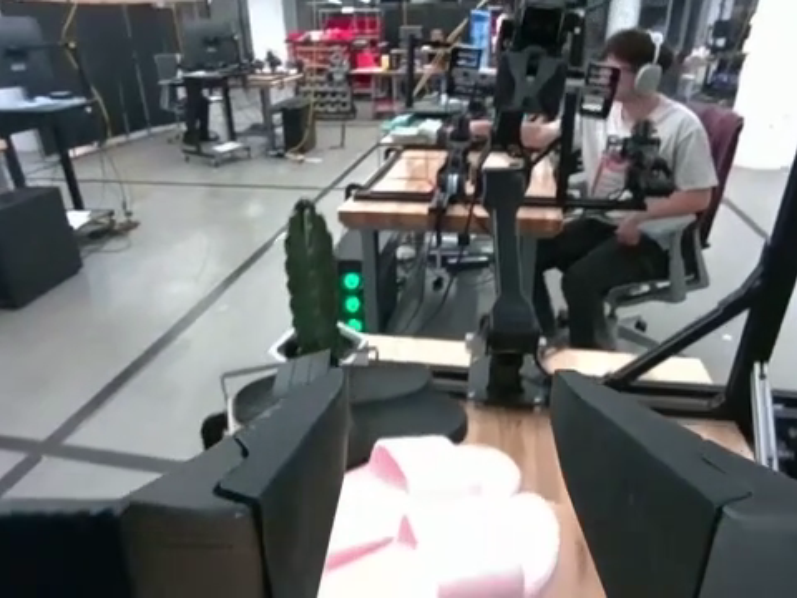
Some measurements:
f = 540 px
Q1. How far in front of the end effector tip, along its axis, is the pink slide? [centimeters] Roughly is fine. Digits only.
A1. 24

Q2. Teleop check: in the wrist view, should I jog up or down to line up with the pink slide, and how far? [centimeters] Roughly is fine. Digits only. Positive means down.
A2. +26

